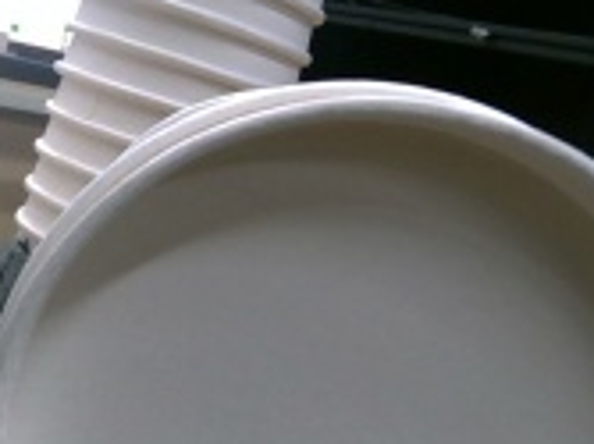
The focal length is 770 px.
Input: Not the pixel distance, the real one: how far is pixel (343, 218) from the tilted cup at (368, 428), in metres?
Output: 0.021 metres
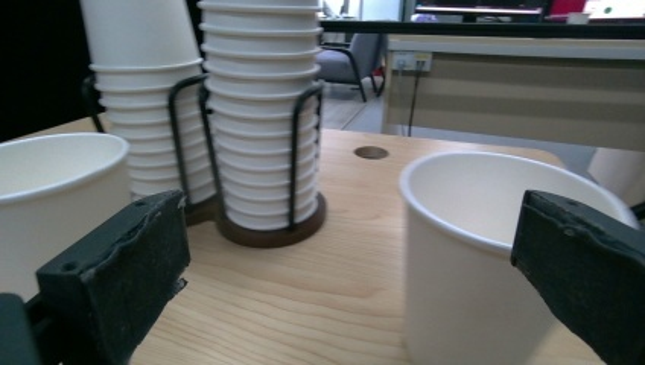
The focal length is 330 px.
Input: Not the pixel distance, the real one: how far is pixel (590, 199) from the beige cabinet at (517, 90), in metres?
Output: 1.544 metres
